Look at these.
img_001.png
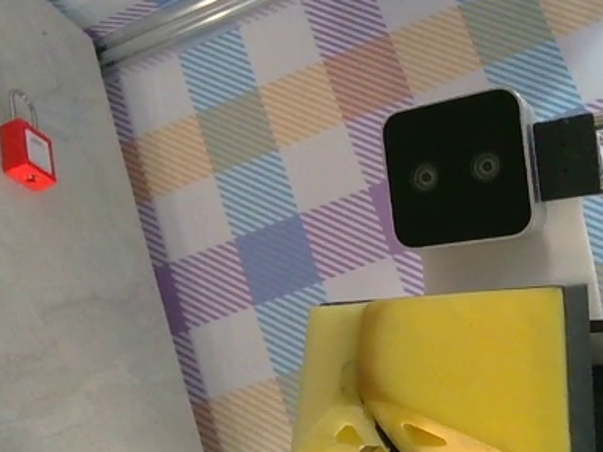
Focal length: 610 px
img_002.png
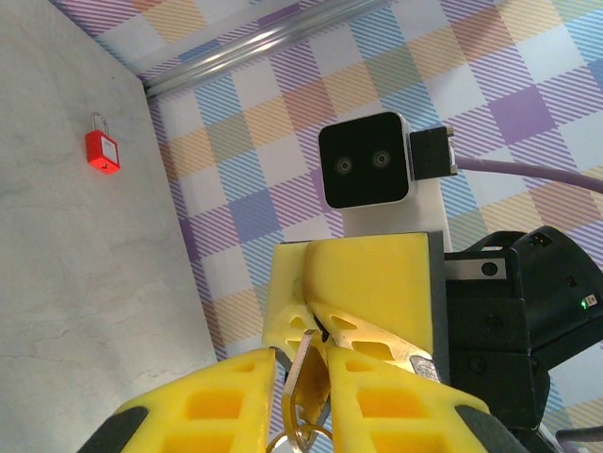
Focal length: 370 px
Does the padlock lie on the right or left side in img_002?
left
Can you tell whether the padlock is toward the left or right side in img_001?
left
